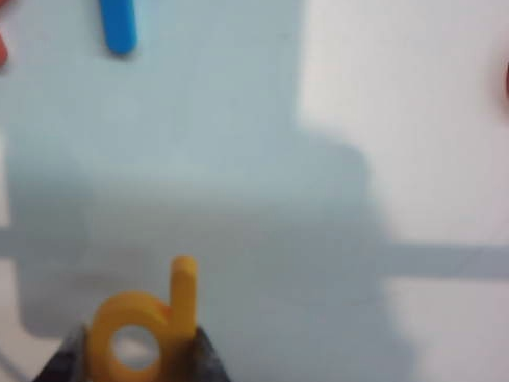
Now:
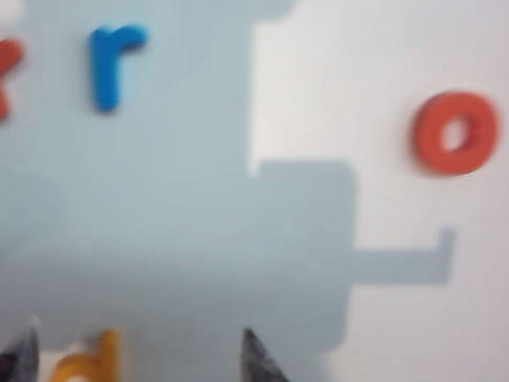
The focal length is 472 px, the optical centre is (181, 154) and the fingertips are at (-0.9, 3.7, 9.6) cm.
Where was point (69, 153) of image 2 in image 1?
[78, 106]
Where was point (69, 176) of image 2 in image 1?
[80, 133]
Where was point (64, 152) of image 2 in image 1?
[72, 105]
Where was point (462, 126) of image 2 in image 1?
out of view
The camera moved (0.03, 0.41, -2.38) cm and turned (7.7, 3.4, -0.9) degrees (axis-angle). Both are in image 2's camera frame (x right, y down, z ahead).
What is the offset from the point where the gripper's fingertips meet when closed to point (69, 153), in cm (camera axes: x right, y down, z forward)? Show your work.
In image 1: (78, 106)
Lens distortion: small
With the camera's turn undone = (78, 106) rotated by (-7.7, -3.4, 0.9) degrees = (49, 168)
Parallax in x = 49 - 69 = -20 px
Pixels from centre = 49 - 181 = -132 px
Depth = (focal length * move right - pixels from centre * move ahead) / parallax = (472 * 0.03 - (-132) * (-2.38)) / (-20) = (14.16 - 314.16) / (-20) = -300 / (-20) = 15.0 cm
Right of the camera = (x - centre x) * depth / focal length = (69 - 181) * 15.0 / 472 = -3.6 cm
Down from the camera = (y - centre y) * depth / focal length = (153 - 154) * 15.0 / 472 = 0.0 cm
From the fingertips = (right, down, depth) - fingertips = (-3.6, 0.0, 15.0) - (-0.9, 3.7, 9.6) = (-2.7, -3.7, 5.4) cm
Would the fingertips close on that exact spot? no
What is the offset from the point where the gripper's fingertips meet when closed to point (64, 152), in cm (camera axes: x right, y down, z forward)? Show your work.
In image 1: (72, 105)
Lens distortion: small
With the camera's turn undone = (72, 105) rotated by (-7.7, -3.4, 0.9) degrees = (43, 166)
Parallax in x = 43 - 64 = -21 px
Pixels from centre = 43 - 181 = -138 px
Depth = (focal length * move right - pixels from centre * move ahead) / parallax = (472 * 0.03 - (-138) * (-2.38)) / (-21) = (14.16 - 328.44) / (-21) = -314.28 / (-21) = 15.0 cm
Right of the camera = (x - centre x) * depth / focal length = (64 - 181) * 15.0 / 472 = -3.7 cm
Down from the camera = (y - centre y) * depth / focal length = (152 - 154) * 15.0 / 472 = -0.1 cm
From the fingertips = (right, down, depth) - fingertips = (-3.7, -0.1, 15.0) - (-0.9, 3.7, 9.6) = (-2.8, -3.8, 5.4) cm
Would the fingertips close on that exact spot? no
